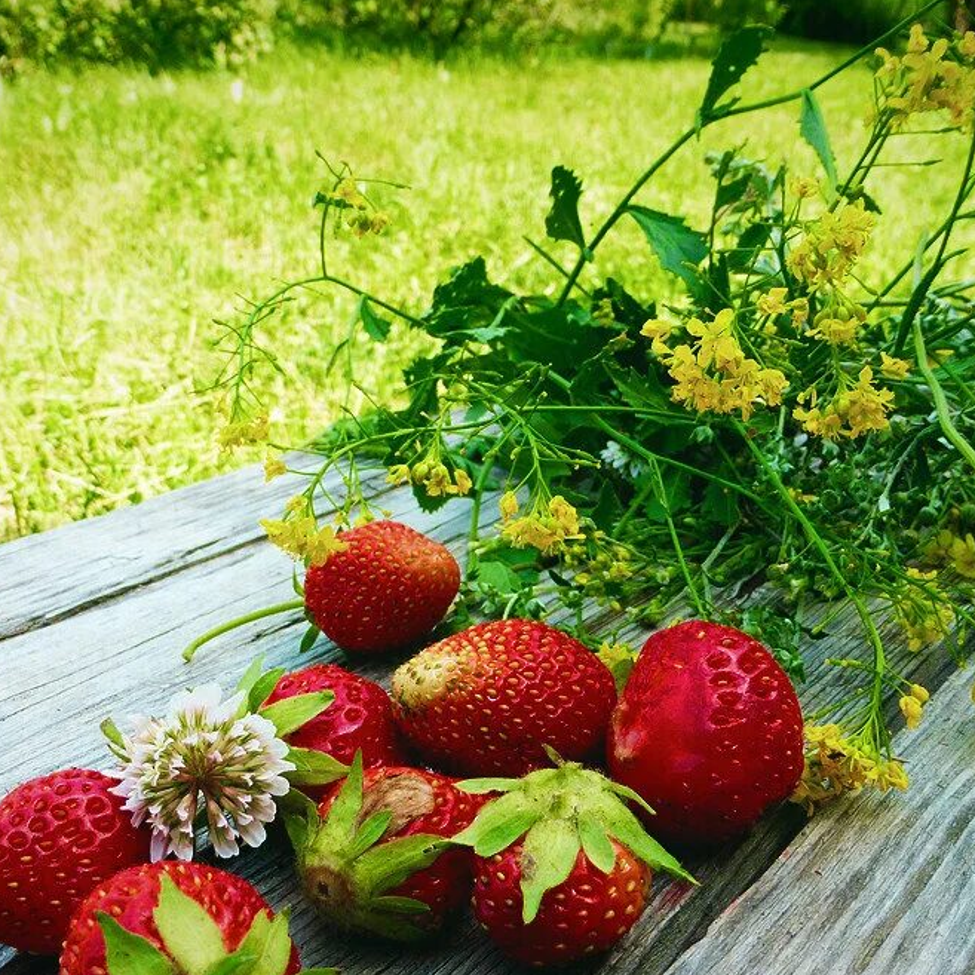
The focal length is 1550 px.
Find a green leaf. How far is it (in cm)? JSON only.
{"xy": [187, 931], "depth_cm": 19.9}
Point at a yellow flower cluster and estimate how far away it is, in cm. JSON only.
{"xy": [714, 368], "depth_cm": 27.5}
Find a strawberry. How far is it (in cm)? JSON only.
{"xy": [368, 588], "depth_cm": 29.5}
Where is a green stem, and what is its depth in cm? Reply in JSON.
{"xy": [956, 434], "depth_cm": 26.7}
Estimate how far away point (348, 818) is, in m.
0.228
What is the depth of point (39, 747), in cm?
28.3
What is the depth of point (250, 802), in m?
0.238
